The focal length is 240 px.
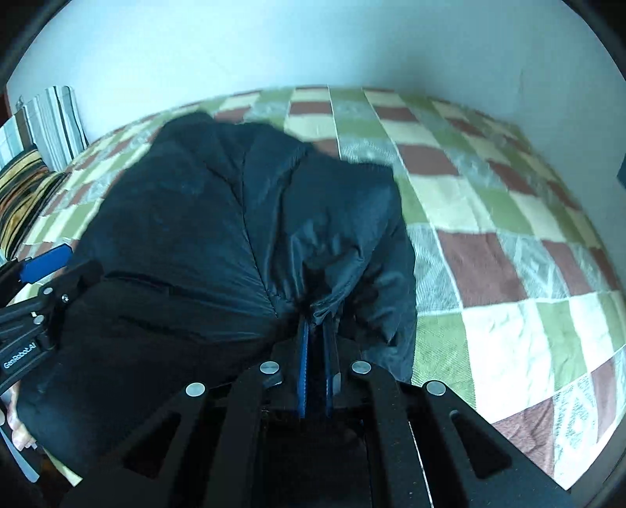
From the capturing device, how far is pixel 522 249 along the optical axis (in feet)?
0.757

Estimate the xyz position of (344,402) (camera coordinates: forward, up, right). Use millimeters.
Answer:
(62, -41, 8)

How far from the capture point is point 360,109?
0.469m

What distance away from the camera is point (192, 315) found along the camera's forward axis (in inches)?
4.12

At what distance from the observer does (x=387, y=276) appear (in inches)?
5.08

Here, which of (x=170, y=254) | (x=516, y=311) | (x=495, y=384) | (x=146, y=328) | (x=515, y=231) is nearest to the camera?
(x=146, y=328)

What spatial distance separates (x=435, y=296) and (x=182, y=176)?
0.226 metres

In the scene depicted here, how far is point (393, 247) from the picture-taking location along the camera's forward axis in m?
0.139

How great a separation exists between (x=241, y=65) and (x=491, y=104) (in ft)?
2.837

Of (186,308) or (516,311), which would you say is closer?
(186,308)

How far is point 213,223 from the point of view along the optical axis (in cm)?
12.3

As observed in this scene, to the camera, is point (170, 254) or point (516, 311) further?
point (516, 311)

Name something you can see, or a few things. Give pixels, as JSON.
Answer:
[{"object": "wall", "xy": [274, 43]}]

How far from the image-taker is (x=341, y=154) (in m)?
0.345

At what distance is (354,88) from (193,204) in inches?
26.87

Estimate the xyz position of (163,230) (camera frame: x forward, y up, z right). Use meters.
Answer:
(0.120, 0.019, -0.091)

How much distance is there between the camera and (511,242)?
0.238 m

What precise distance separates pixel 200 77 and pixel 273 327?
88.3 cm
